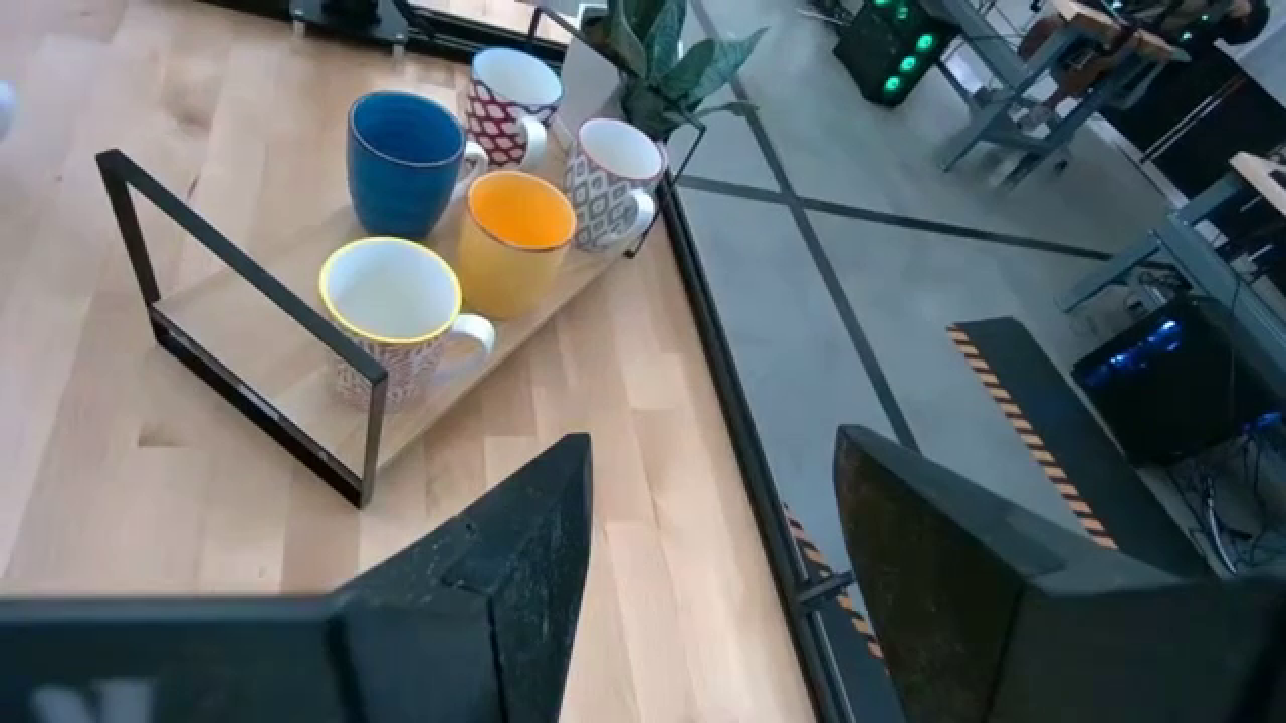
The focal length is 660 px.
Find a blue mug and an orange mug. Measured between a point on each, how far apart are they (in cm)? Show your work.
Blue mug: pixel (394, 119), depth ~ 51.2 cm
Orange mug: pixel (519, 219), depth ~ 50.8 cm
Offset across the image ~ 12.7 cm
Depth offset = 51.2 - 50.8 = 0.4 cm
Straight-line distance = sqrt(offset across the image**2 + depth offset**2) = sqrt(12.7**2 + 0.4**2) = 12.7 cm
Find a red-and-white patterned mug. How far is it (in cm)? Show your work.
Pixel: (515, 87)
Edges: (467, 100), (552, 117)
Apparent size = sqrt((552 - 467)**2 + (117 - 100)**2) = 87 px
Physical size ~ 7.5 cm
Depth = focal length * physical size / apparent size = 660 * 7.5 / 87 = 56.9 cm
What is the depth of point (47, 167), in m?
0.521
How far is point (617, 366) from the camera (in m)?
0.631
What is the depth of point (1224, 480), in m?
2.179
